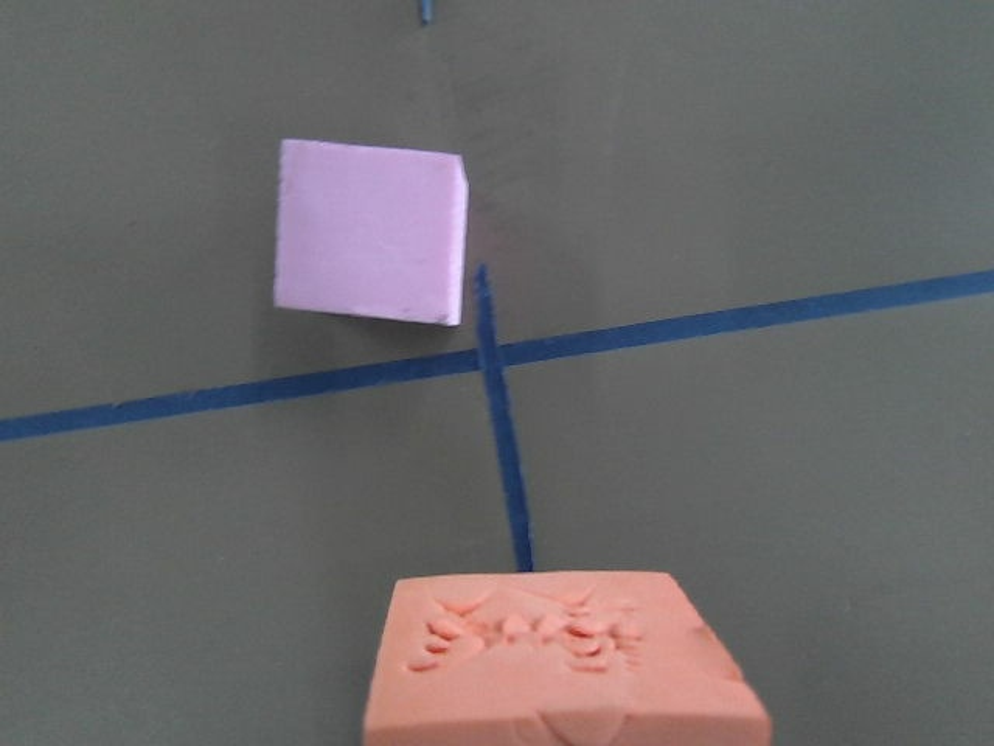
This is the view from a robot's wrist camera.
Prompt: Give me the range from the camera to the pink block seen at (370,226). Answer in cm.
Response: The pink block seen at (370,226) is at a depth of 25.2 cm.

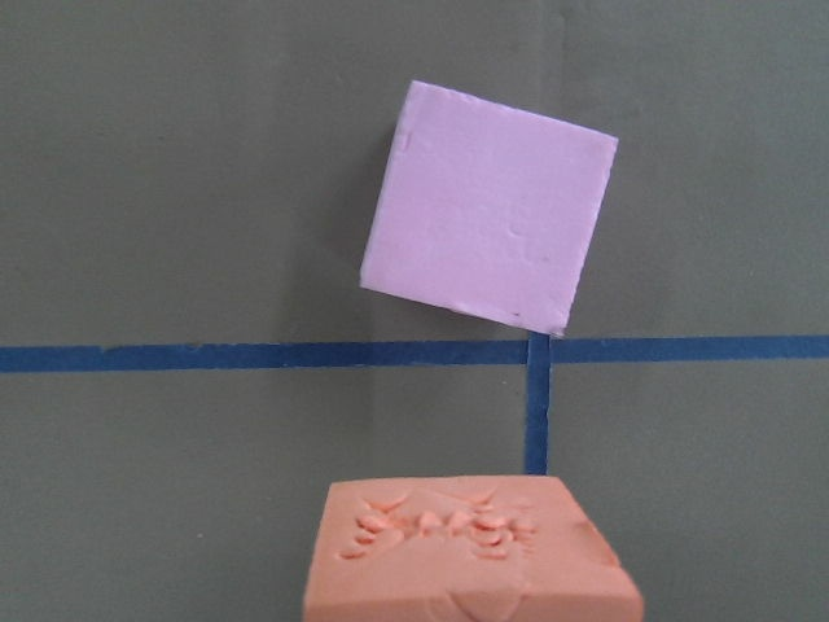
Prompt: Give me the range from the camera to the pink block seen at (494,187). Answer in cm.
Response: The pink block seen at (494,187) is at a depth of 17.1 cm.

